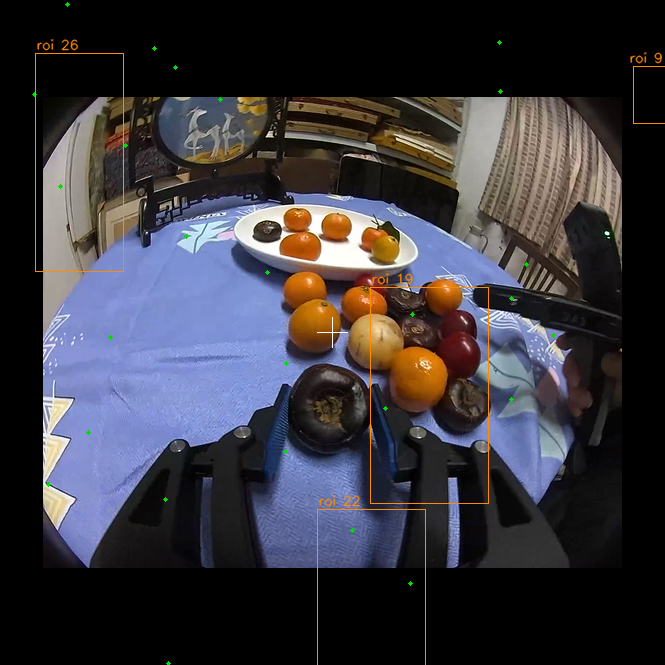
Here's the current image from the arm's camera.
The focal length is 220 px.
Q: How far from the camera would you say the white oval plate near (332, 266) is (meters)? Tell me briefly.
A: Depth: 0.197 m.
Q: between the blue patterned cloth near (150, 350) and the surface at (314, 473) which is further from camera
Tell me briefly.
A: Farther: the blue patterned cloth near (150, 350)
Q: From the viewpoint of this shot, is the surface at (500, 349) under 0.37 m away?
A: yes
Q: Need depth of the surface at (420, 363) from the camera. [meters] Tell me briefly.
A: That's 0.121 m.
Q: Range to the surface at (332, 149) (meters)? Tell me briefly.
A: 1.035 m.
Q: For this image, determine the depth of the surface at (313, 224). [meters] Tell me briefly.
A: 0.356 m.
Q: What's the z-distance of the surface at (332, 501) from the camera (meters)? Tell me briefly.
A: Depth: 0.088 m.
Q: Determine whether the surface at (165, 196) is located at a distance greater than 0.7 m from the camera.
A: no
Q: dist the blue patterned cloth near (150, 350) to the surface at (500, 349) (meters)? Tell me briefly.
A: About 0.342 m apart.
